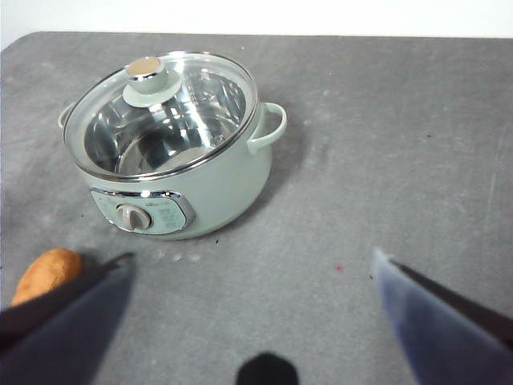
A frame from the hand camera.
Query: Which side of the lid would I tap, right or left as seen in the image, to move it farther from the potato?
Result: left
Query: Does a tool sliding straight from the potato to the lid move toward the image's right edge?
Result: yes
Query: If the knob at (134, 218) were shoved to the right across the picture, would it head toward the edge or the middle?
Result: the middle
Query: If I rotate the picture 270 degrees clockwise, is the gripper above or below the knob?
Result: above
